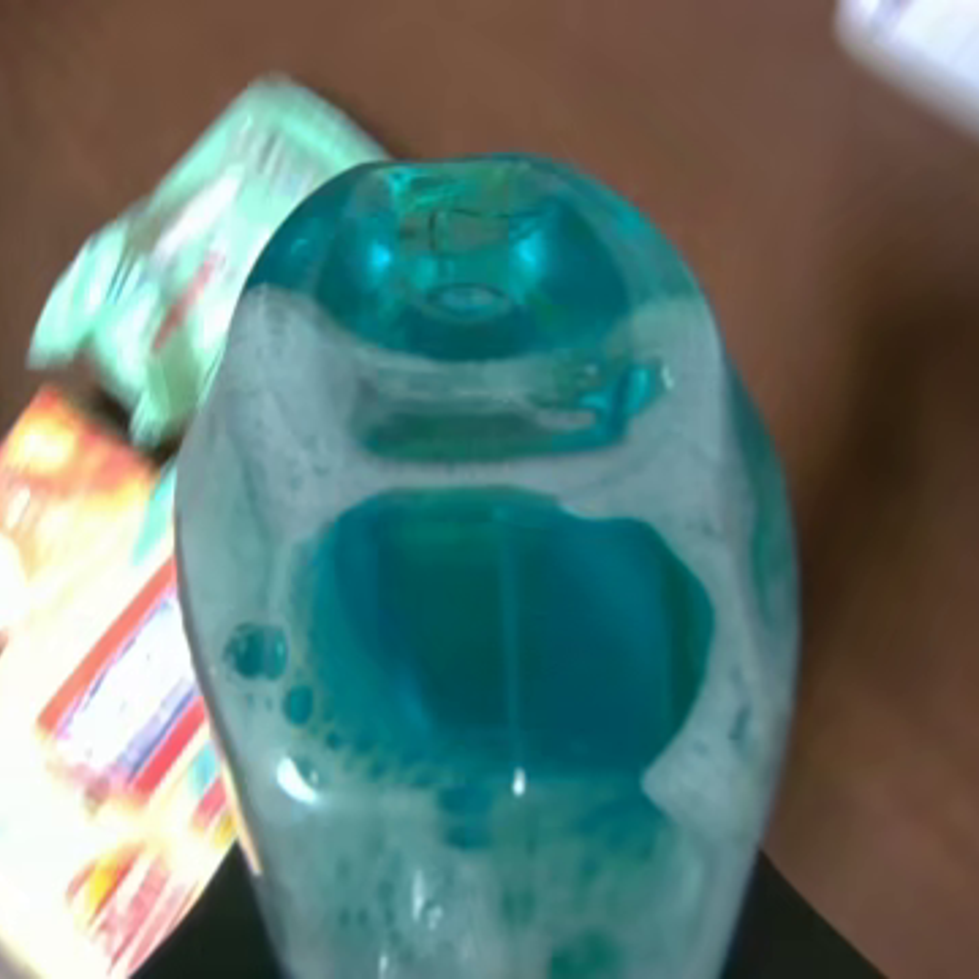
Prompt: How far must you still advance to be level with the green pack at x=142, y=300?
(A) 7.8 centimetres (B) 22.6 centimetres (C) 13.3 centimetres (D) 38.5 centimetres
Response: (B)

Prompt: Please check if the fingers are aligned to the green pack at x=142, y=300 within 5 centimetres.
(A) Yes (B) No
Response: (B)

